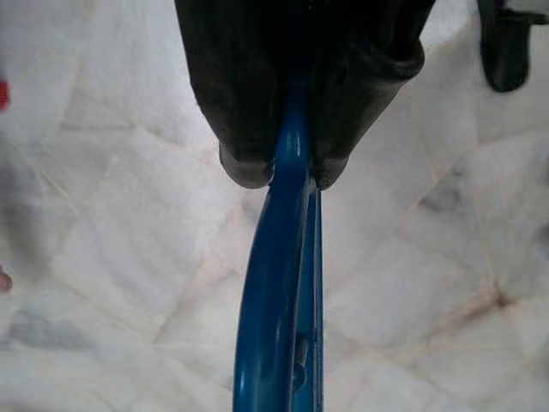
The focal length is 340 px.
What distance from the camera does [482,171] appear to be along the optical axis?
0.613 meters

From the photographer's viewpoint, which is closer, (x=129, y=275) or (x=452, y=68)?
(x=452, y=68)

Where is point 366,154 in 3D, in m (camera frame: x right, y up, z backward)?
(0.166, 0.102, -0.616)

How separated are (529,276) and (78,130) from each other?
2.941 ft

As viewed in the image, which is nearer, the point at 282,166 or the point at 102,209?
the point at 282,166

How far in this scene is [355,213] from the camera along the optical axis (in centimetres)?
64.1

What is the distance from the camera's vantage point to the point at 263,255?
63 mm

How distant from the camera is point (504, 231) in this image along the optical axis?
632 mm

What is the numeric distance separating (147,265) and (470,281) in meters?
0.636

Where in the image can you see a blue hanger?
[278,292]

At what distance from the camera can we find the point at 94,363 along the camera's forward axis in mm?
782

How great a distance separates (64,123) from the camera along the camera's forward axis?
2.089 ft

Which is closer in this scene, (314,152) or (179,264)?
(314,152)

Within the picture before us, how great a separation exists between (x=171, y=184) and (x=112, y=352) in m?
0.420

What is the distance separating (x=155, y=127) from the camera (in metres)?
0.630

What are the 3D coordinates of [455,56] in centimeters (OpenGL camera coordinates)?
(30.4, 26.1, -56.9)

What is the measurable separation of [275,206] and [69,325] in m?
0.880

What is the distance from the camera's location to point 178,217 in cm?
66.7
